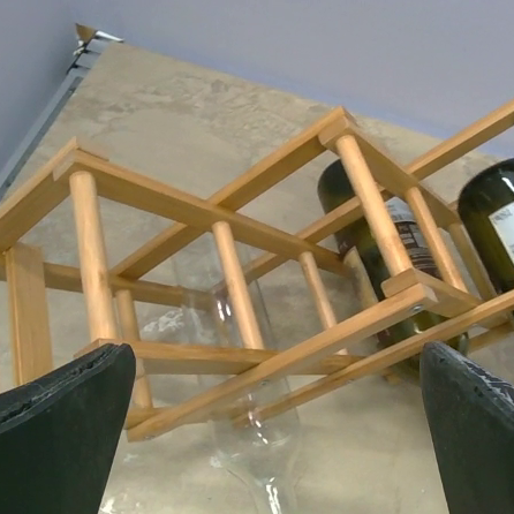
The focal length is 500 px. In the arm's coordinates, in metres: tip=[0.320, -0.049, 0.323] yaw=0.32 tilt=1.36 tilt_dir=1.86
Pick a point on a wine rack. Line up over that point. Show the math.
Wine rack: at (81, 178)
Spot straight below the gripper: (231, 475)
Error right in the image ≈ -0.094 m
Error up in the image ≈ 0.112 m
Image right, in the arm's axes = (cos(yaw), sin(yaw)) = (cos(0.32), sin(0.32)) = (0.949, 0.315)
Image up, in the arm's axes = (-sin(yaw), cos(yaw)) = (-0.315, 0.949)
Move = error right · image right + error up · image up = -0.094 · (0.949, 0.315) + 0.112 · (-0.315, 0.949) = (-0.124, 0.077) m
New position = tip + move = (0.320, -0.049) + (-0.124, 0.077) = (0.196, 0.028) m
Distance to move = √((-0.124)² + 0.077²) = 0.146 m
Lined up before the move (within 0.02 m)? 0.146 ≥ 0.02, so no
